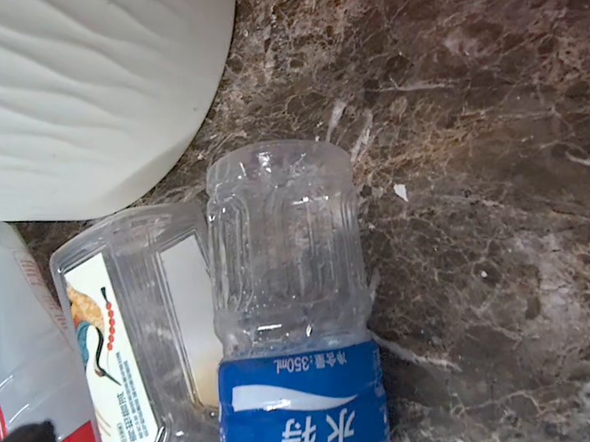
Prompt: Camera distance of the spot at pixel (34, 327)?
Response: around 30.5 cm

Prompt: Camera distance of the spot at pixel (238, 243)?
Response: around 21.3 cm

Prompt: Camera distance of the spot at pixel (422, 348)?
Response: around 23.6 cm

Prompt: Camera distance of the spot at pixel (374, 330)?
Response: around 24.8 cm

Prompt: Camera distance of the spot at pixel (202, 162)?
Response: around 30.6 cm

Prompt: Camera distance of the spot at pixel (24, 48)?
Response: around 20.6 cm

